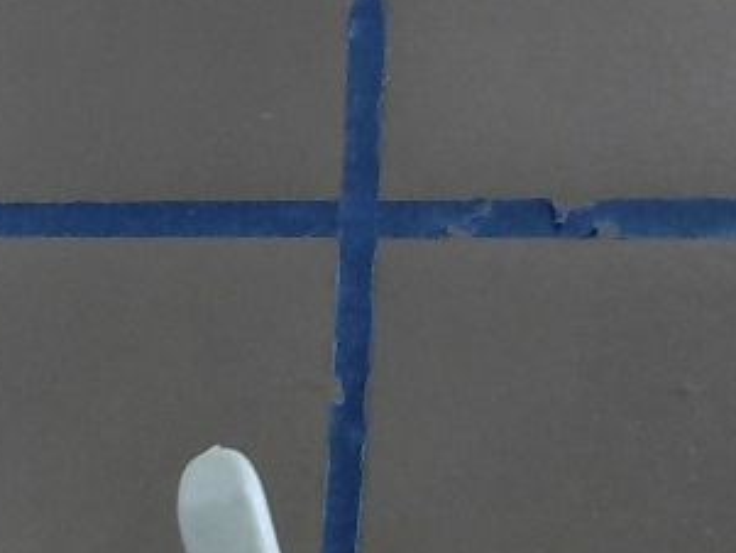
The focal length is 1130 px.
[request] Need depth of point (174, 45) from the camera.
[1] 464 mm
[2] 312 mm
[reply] [2] 312 mm
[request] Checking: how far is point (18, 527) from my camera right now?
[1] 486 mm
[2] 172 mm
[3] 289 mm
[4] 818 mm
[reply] [3] 289 mm
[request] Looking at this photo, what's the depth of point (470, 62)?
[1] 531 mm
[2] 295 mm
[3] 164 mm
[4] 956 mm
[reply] [2] 295 mm
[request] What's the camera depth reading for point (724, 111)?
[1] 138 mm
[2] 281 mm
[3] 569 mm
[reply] [2] 281 mm
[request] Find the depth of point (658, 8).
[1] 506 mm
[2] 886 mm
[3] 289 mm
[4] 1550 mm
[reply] [3] 289 mm
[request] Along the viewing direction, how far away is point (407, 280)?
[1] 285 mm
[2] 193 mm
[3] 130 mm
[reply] [1] 285 mm
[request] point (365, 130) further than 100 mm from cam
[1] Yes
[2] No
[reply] [1] Yes
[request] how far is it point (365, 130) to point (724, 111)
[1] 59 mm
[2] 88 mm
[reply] [2] 88 mm
